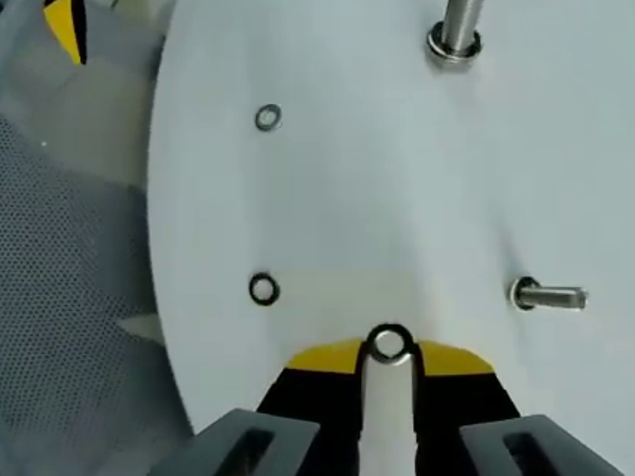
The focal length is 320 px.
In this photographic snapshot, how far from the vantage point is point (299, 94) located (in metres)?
0.187

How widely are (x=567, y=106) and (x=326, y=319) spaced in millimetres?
204

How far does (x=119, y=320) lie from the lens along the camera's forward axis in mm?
185

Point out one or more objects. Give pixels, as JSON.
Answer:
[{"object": "silver metal ring washer", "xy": [388, 345]}]

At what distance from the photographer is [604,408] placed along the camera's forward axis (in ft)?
0.378

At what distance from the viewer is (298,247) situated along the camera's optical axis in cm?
17.3

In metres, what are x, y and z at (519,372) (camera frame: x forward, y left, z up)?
(0.136, -0.106, -0.078)

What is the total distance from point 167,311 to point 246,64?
17.7cm

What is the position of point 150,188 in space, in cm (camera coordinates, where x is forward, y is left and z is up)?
(20.4, 12.2, 3.2)

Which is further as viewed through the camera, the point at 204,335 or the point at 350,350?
the point at 204,335

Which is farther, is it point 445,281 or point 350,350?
point 445,281

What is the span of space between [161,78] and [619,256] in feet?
1.200

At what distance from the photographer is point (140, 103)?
22.9 centimetres

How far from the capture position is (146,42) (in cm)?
22.6

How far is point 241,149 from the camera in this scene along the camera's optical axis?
0.190 m

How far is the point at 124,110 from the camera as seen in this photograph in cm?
21.5

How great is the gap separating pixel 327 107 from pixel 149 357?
209 mm

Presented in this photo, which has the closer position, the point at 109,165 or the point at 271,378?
the point at 271,378
